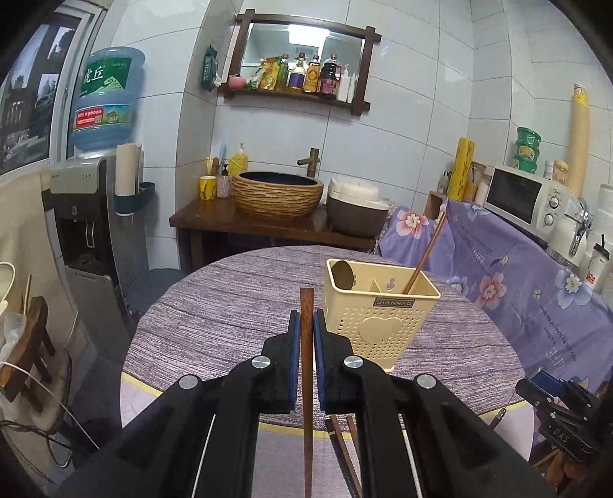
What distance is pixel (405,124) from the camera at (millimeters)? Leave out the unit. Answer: 1077
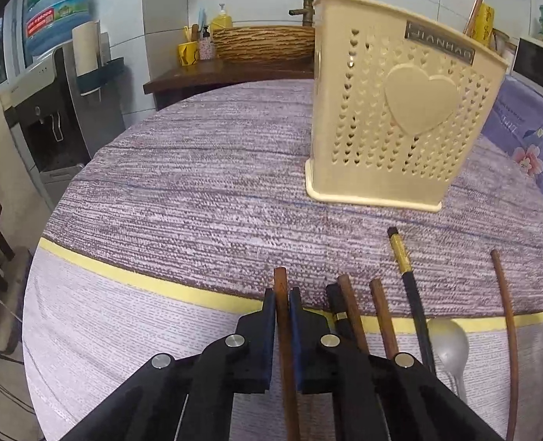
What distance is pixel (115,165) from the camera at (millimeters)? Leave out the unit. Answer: 243
